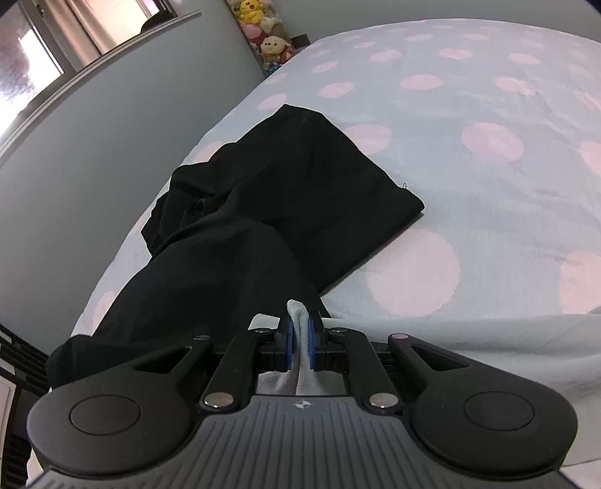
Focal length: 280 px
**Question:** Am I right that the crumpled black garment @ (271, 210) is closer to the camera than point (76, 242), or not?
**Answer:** yes

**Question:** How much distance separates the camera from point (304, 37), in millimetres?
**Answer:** I'd say 1575 millimetres.

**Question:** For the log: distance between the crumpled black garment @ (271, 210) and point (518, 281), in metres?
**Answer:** Approximately 0.212 metres.

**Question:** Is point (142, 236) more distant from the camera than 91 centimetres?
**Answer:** no

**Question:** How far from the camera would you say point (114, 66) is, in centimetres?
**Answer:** Estimated at 88.2 centimetres.

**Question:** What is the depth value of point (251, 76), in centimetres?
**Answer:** Roughly 164.8 centimetres from the viewpoint.

